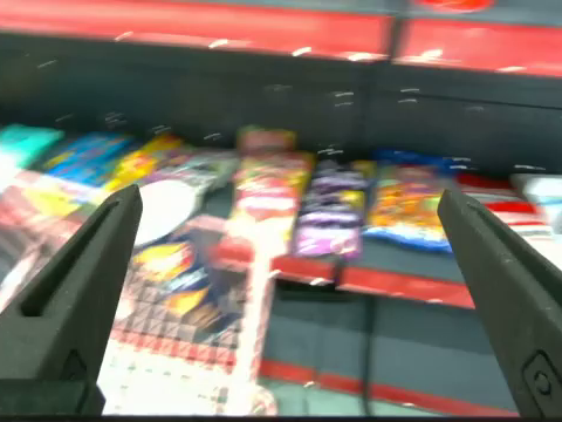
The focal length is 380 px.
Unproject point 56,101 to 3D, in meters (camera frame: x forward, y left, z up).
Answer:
(0.881, 0.536, 0.261)

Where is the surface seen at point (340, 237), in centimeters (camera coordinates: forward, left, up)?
(68.7, -10.6, -4.9)

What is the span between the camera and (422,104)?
750 mm

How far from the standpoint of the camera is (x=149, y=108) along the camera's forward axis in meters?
0.854

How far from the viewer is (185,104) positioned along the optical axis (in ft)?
2.737

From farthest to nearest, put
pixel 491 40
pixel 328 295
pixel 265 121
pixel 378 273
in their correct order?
pixel 328 295
pixel 265 121
pixel 378 273
pixel 491 40

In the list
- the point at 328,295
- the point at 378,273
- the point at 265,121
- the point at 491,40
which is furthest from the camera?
the point at 328,295

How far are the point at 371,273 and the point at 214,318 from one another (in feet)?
1.049

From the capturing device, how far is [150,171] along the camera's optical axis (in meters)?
0.793

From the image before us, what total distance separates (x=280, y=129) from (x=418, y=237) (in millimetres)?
371

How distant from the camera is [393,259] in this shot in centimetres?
67.5

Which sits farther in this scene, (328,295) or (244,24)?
(328,295)

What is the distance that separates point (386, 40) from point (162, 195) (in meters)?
0.263

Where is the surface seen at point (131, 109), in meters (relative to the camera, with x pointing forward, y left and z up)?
(0.864, 0.346, 0.234)

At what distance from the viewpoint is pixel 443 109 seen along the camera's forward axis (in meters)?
0.752

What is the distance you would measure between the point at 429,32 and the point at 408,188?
0.419 metres

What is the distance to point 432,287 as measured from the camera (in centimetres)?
65.9

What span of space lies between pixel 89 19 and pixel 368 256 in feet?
1.778

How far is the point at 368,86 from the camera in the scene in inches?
29.03

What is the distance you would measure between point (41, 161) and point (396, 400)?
101.7 cm

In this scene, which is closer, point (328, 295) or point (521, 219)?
point (521, 219)

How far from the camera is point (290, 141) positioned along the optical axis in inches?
33.79

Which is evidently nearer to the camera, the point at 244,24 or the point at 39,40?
the point at 244,24
